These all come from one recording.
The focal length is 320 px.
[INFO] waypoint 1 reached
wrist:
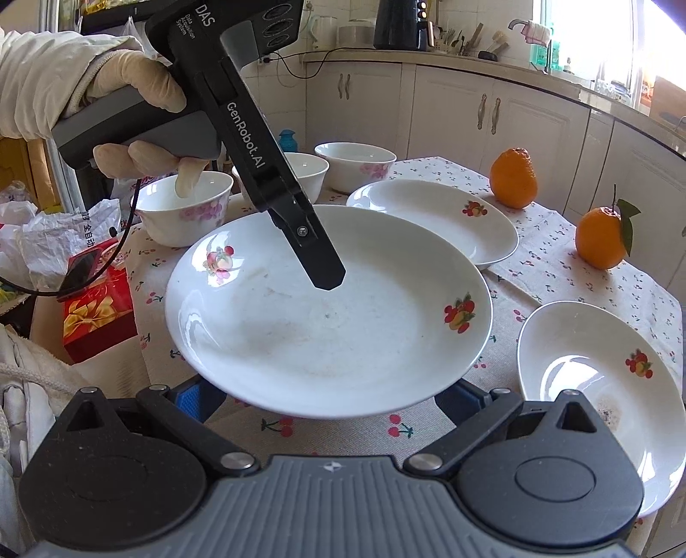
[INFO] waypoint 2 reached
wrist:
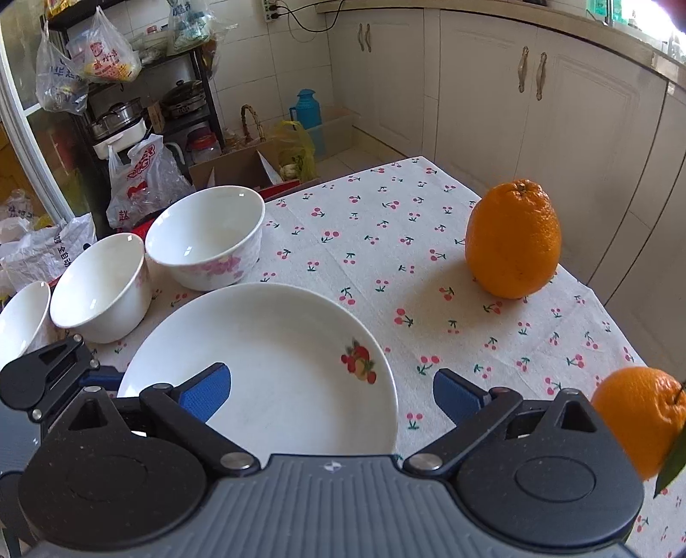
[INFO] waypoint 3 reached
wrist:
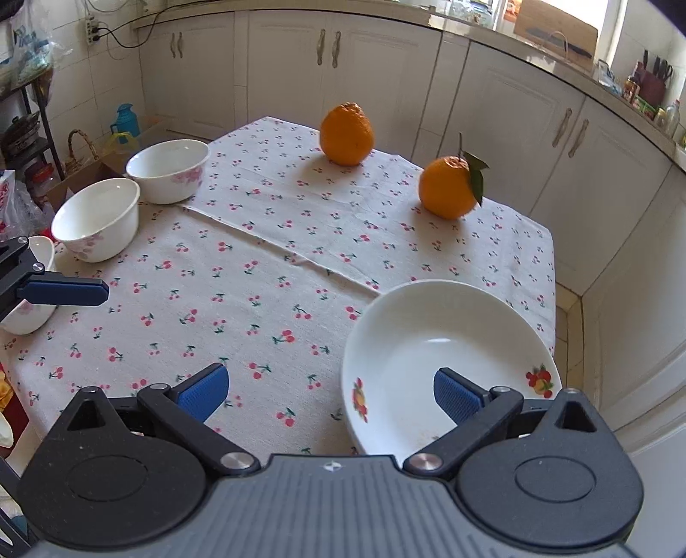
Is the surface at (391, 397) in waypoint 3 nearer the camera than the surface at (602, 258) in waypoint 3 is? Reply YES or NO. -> YES
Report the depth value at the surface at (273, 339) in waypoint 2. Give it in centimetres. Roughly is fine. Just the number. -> 23
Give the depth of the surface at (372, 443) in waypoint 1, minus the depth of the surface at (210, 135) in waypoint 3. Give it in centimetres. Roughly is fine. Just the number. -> -125
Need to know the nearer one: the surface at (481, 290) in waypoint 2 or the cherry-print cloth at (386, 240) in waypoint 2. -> surface at (481, 290) in waypoint 2
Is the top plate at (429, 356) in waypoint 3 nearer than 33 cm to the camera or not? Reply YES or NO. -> YES
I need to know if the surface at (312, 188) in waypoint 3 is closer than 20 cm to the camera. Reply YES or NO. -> NO
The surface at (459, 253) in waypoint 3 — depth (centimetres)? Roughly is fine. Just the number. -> 36
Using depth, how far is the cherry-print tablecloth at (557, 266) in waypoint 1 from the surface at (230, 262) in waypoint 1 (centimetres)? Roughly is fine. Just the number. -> 35
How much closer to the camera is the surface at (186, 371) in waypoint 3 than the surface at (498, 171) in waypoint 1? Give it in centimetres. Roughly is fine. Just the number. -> 18
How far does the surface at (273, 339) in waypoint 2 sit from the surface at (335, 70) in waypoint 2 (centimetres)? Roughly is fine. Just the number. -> 177
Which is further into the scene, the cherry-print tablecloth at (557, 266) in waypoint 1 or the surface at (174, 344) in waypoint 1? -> cherry-print tablecloth at (557, 266) in waypoint 1
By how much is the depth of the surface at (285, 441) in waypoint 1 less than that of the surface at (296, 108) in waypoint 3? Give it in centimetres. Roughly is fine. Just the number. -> 95
